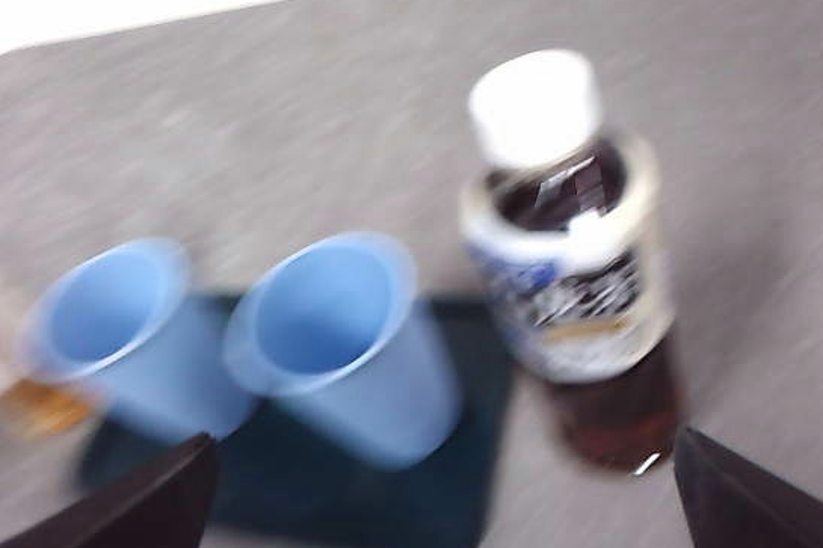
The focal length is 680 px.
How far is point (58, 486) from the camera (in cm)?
42.9
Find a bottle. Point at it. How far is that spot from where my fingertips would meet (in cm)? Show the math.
Where the fingertips would meet: pixel (451, 452), depth ≈ 12.3 cm
Bottle: pixel (559, 222), depth ≈ 20.3 cm
Ahead = object depth - fingertip depth = 20.3 - 12.3 = 8.0 cm
Right of the fingertips ≈ 3.3 cm
Down from the fingertips ≈ -4.9 cm
Straight-line distance = √(ahead² + right² + down²) = √(8.0² + 3.3² + (-4.9)²) = 9.9 cm
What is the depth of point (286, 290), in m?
0.333
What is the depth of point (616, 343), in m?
0.241
